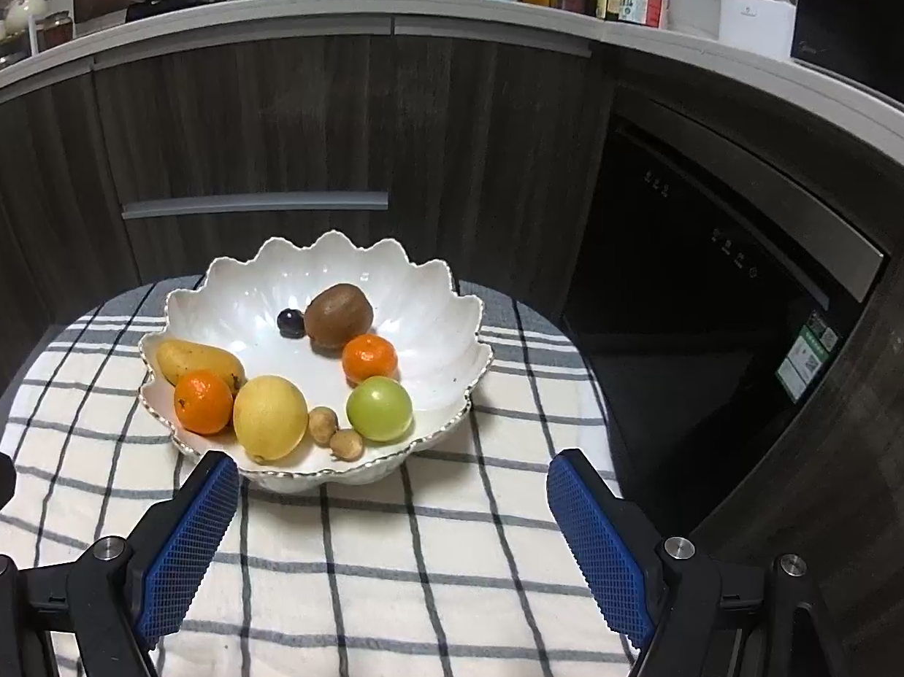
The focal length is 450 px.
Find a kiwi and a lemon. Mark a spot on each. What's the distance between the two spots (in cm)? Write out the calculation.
Kiwi: pixel (339, 311), depth ≈ 39.4 cm
Lemon: pixel (269, 416), depth ≈ 30.4 cm
Gap in the image plane ≈ 8.6 cm
Depth gap = 39.4 − 30.4 = 9.0 cm
Straight-line distance = √(gap in the image plane² + depth gap²) = √(8.6² + 9.0²) = 12.4 cm
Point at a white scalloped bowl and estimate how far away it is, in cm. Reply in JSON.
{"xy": [431, 325], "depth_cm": 41.5}
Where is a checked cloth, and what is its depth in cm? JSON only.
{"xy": [415, 624], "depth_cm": 23.8}
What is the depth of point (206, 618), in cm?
23.0
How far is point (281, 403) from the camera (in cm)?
31.0
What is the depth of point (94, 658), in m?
0.043
